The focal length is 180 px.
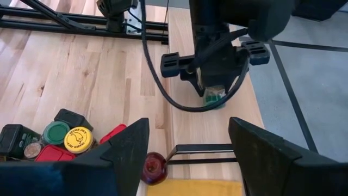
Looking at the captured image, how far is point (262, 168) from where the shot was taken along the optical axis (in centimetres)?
7.4

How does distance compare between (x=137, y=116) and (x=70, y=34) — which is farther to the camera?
(x=70, y=34)

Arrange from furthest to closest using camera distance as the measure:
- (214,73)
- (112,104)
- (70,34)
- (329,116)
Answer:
(329,116), (70,34), (112,104), (214,73)

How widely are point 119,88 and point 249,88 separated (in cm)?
35.3

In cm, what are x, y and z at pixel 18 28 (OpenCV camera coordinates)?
(-48.7, -21.7, 55.0)

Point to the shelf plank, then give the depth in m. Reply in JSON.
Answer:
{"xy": [182, 120], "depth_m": 0.351}

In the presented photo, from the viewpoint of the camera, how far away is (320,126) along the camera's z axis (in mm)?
1532

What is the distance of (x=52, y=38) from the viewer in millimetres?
558

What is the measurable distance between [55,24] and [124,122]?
40.2cm

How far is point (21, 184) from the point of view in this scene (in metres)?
0.036

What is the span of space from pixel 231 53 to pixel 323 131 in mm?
1792

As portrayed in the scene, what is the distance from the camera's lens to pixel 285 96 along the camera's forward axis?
5.312 ft

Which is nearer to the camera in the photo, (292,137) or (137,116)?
(137,116)

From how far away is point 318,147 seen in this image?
143.4 centimetres

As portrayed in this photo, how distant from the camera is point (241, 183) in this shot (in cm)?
44.6

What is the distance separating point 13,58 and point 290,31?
2.531 m

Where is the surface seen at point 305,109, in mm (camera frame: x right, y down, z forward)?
(1206, 108, 1592)

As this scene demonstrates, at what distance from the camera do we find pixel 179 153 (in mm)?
311
